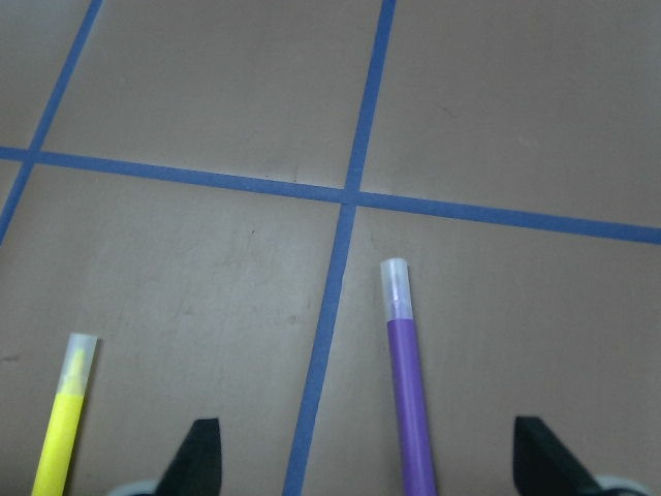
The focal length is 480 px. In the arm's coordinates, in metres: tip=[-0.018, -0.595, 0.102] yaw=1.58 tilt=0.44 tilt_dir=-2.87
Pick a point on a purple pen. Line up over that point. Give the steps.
Purple pen: pixel (405, 357)
Where the gripper would land: (380, 415)
Gap right in the image ≈ 0.015 m
Gap up in the image ≈ 0.030 m
Image right, in the arm's axes = (cos(yaw), sin(yaw)) = (cos(1.58), sin(1.58)) = (-0.009, 1.000)
Image up, in the arm's axes = (-sin(yaw), cos(yaw)) = (-1.000, -0.009)
Move = gap right · image right + gap up · image up = 0.015 · (-0.009, 1.000) + 0.030 · (-1.000, -0.009) = (-0.030, 0.015) m
New position = tip + move = (-0.018, -0.595) + (-0.030, 0.015) = (-0.048, -0.580) m
Length of the move = √((-0.030)² + 0.015²) = 0.034 m
Lined up to begin with (within 0.02 m)? 0.034 ≥ 0.02, so no
